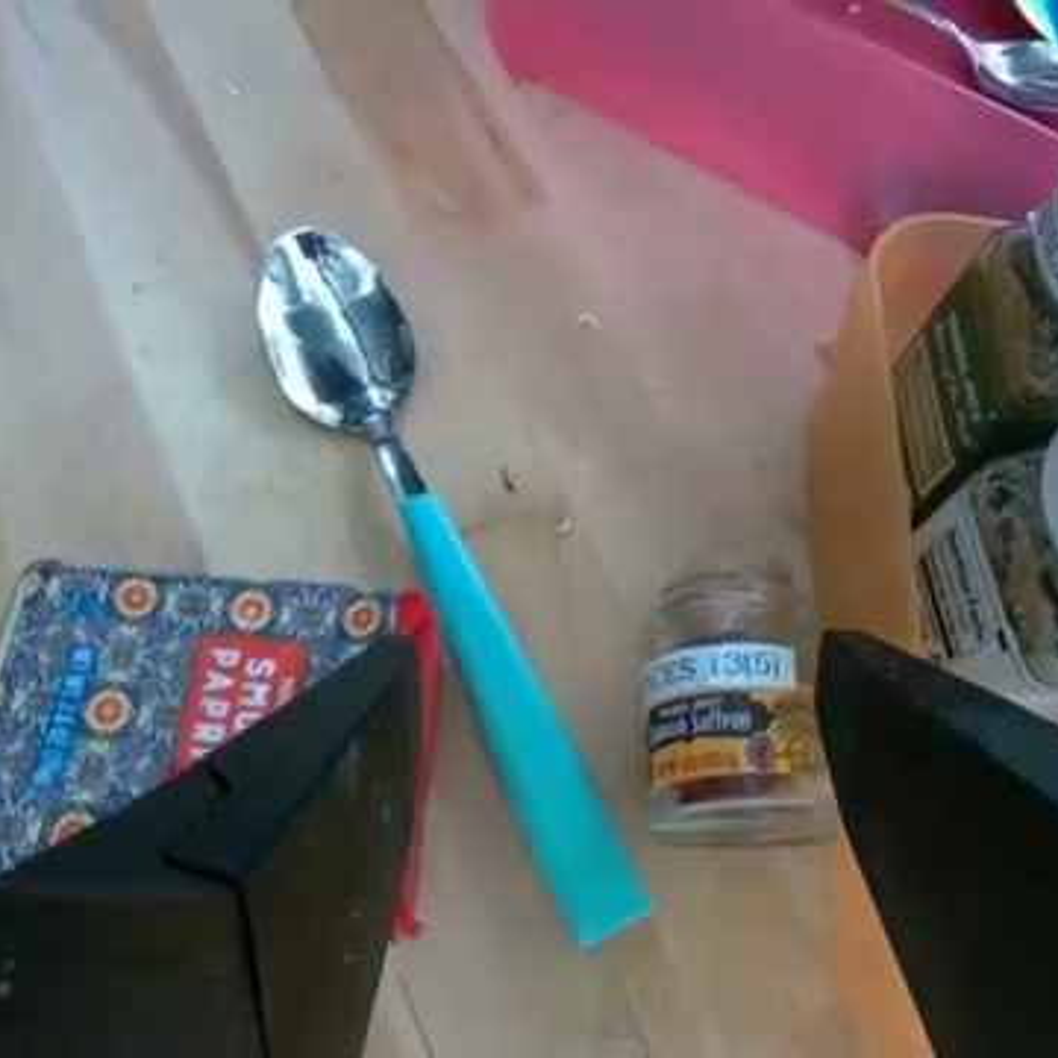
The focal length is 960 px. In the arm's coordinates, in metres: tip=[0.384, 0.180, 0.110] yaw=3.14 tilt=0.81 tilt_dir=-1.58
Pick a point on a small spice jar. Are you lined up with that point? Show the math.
Small spice jar: pixel (736, 750)
Spot straight below the gripper: (602, 835)
Gap right in the image ≈ 0.026 m
Gap up in the image ≈ 0.013 m
Image right, in the arm's axes = (cos(yaw), sin(yaw)) = (cos(3.14), sin(3.14)) = (-1.000, 0.002)
Image up, in the arm's axes = (-sin(yaw), cos(yaw)) = (-0.002, -1.000)
Move = gap right · image right + gap up · image up = 0.026 · (-1.000, 0.002) + 0.013 · (-0.002, -1.000) = (-0.026, -0.013) m
Target = tip + move = (0.384, 0.180) + (-0.026, -0.013) = (0.358, 0.167) m
Length of the move = √((-0.026)² + (-0.013)²) = 0.029 m
Lined up (within 0.02 m)? 0.029 ≥ 0.02, so no
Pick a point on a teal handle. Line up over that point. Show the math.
Teal handle: pixel (577, 850)
Spot straight below the gripper: (602, 835)
Gap right in the image ≈ -0.005 m
Gap up in the image ≈ -0.003 m
Image right, in the arm's axes = (cos(yaw), sin(yaw)) = (cos(3.14), sin(3.14)) = (-1.000, 0.002)
Image up, in the arm's axes = (-sin(yaw), cos(yaw)) = (-0.002, -1.000)
Move = gap right · image right + gap up · image up = -0.005 · (-1.000, 0.002) + (-0.003) · (-0.002, -1.000) = (0.005, 0.003) m
Target = tip + move = (0.384, 0.180) + (0.005, 0.003) = (0.389, 0.183) m
Length of the move = √(0.005² + 0.003²) = 0.006 m
Lined up to begin with (within 0.02 m)? 0.006 < 0.02, so yes
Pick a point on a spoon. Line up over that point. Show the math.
Spoon: pixel (336, 336)
Spot straight below the gripper: (602, 835)
Gap right in the image ≈ -0.067 m
Gap up in the image ≈ 0.124 m
Image right, in the arm's axes = (cos(yaw), sin(yaw)) = (cos(3.14), sin(3.14)) = (-1.000, 0.002)
Image up, in the arm's axes = (-sin(yaw), cos(yaw)) = (-0.002, -1.000)
Move = gap right · image right + gap up · image up = -0.067 · (-1.000, 0.002) + 0.124 · (-0.002, -1.000) = (0.067, -0.124) m
Target = tip + move = (0.384, 0.180) + (0.067, -0.124) = (0.451, 0.056) m
Length of the move = √(0.067² + (-0.124)²) = 0.141 m
Lined up to begin with (within 0.02 m)? 0.141 ≥ 0.02, so no
